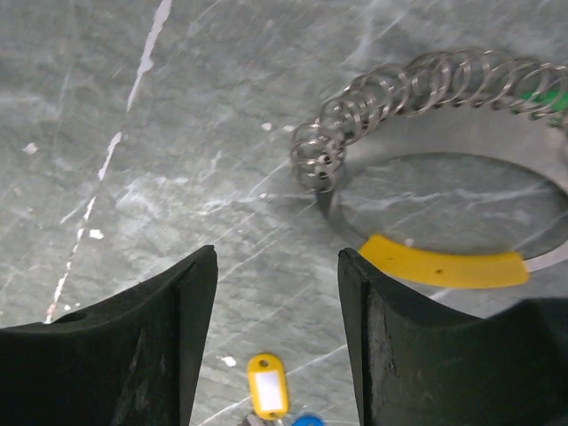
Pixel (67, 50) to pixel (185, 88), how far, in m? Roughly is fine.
0.07 m

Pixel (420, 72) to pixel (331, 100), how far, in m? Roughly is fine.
0.04 m

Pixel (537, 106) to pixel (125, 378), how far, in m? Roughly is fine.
0.18 m

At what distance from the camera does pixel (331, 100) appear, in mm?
166 mm

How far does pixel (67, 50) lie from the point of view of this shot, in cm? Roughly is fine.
18 cm

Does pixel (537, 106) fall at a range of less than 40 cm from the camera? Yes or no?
yes

